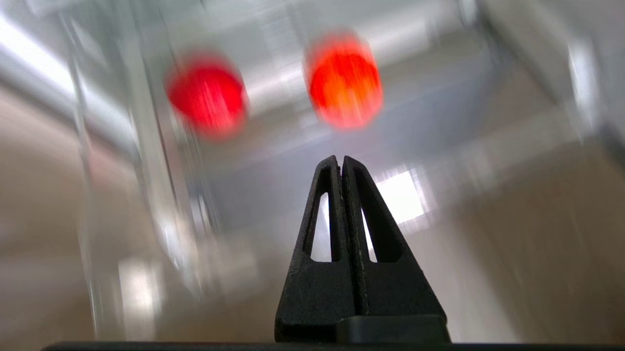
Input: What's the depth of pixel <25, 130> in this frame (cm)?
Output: Depth: 38.6 centimeters.
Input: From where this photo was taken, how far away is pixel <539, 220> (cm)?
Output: The depth is 108.4 centimeters.
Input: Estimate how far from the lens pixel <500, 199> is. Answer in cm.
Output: 112.2 centimeters from the camera.
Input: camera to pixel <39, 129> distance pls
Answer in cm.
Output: Maybe 39.4 centimeters.
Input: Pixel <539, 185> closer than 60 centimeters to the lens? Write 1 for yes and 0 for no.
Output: 0
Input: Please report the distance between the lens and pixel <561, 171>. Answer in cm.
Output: The depth is 112.6 centimeters.
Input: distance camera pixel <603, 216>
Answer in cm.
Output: 106.2 centimeters, roughly.
